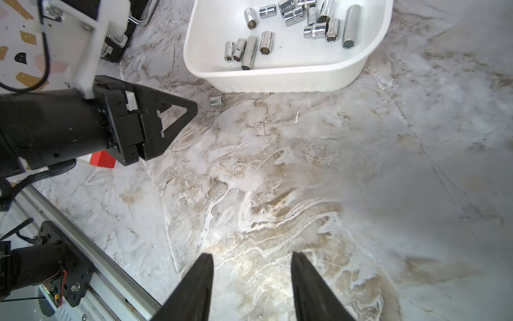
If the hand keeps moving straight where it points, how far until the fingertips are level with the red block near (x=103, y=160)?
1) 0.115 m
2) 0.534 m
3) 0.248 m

3

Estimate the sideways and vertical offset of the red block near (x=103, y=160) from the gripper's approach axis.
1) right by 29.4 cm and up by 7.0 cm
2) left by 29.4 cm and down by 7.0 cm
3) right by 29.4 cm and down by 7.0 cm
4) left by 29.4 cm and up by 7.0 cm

2

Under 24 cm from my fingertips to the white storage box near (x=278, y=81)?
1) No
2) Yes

2

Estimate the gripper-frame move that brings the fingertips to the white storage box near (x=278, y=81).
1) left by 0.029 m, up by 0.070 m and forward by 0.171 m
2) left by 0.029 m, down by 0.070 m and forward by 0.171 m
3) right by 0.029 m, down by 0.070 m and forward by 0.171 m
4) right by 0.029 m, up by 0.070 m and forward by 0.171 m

4

